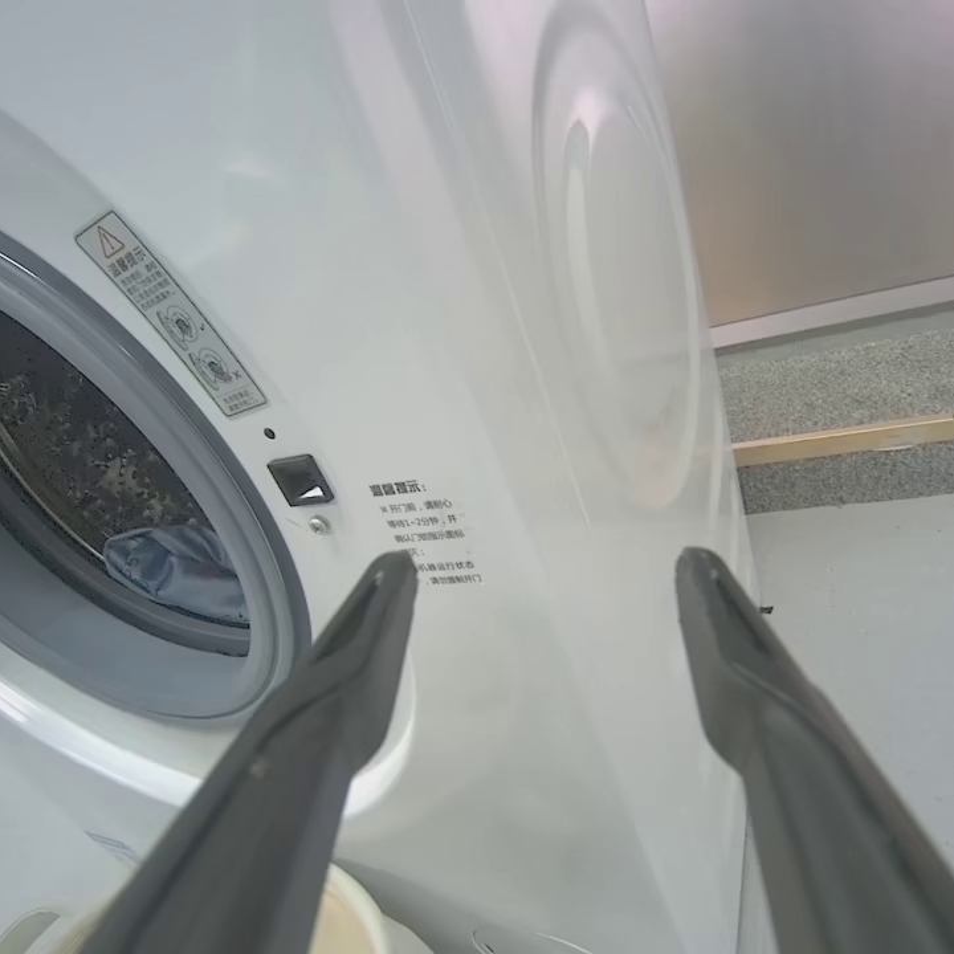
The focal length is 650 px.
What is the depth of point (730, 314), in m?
1.118
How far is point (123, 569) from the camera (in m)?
0.488
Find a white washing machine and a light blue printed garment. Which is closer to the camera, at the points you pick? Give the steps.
White washing machine: at (312, 213), depth ≈ 18.5 cm
Light blue printed garment: at (170, 565), depth ≈ 49.6 cm
Compare the depths: 18.5 < 49.6
Answer: white washing machine
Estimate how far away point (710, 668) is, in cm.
8.8
